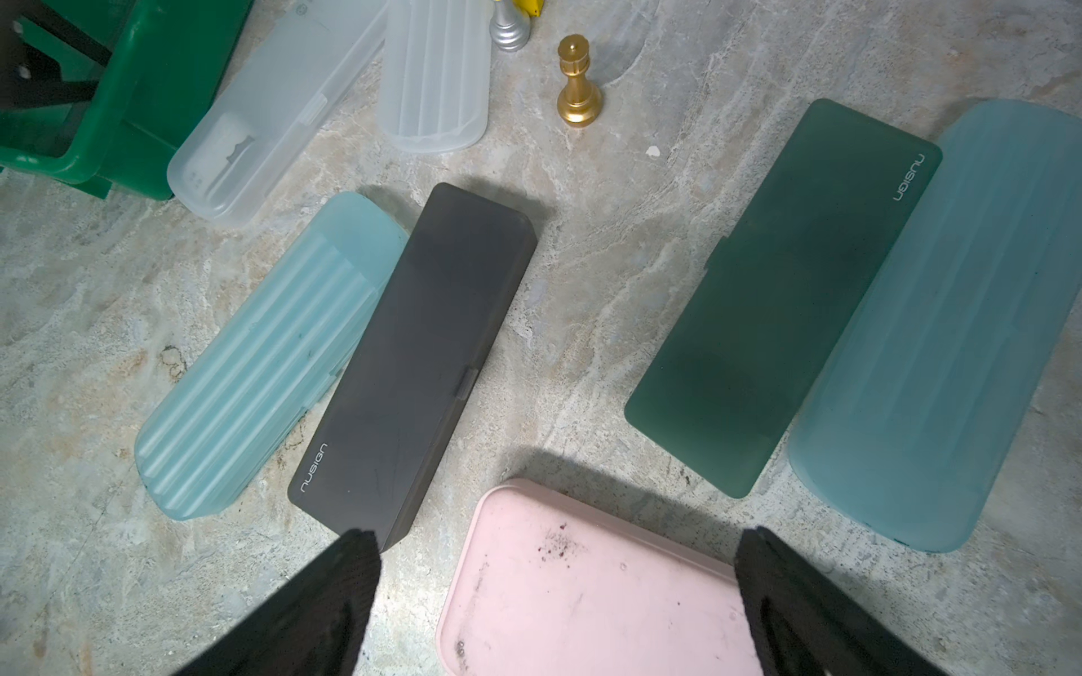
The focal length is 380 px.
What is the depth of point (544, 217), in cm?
24.7
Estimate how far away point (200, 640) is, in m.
0.237
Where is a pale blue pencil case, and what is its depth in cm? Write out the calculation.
Location: (272, 362)
Edges: (226, 323), (318, 399)
Size in the image = √((318 − 226)² + (399 − 323)²) = 119 px
Actual size ≈ 8.2 cm
Depth = focal length × actual size ÷ size in the image = 380 × 8.2 ÷ 119 = 26.2 cm
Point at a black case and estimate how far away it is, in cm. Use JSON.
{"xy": [373, 454], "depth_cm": 21.5}
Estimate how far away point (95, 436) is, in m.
0.280
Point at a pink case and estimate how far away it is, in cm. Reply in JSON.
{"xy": [576, 595], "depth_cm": 17.8}
